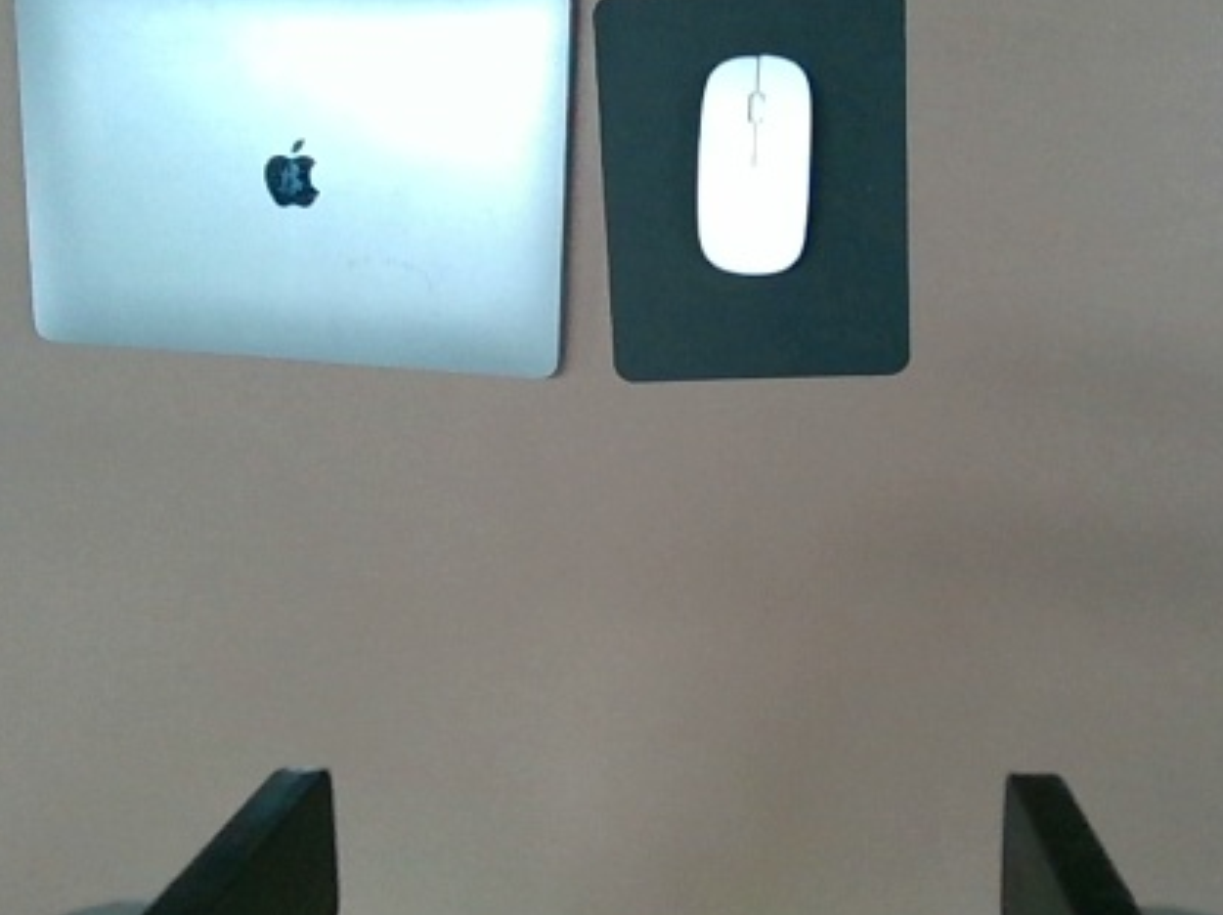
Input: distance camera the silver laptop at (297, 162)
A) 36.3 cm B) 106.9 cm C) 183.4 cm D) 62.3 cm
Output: D
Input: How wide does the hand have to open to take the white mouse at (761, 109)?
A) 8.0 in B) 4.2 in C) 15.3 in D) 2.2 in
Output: D
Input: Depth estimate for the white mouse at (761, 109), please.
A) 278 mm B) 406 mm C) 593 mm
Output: C
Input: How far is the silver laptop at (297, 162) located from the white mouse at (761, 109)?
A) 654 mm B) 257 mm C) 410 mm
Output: B
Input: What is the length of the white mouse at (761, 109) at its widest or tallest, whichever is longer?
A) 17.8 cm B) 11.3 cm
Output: B
